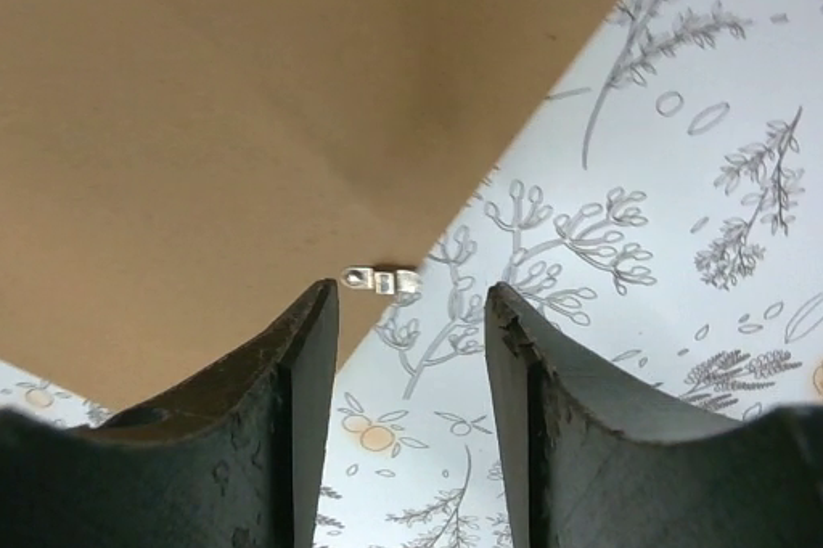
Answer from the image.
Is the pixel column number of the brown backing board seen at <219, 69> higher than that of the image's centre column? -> no
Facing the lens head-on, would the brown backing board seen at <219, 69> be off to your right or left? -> right
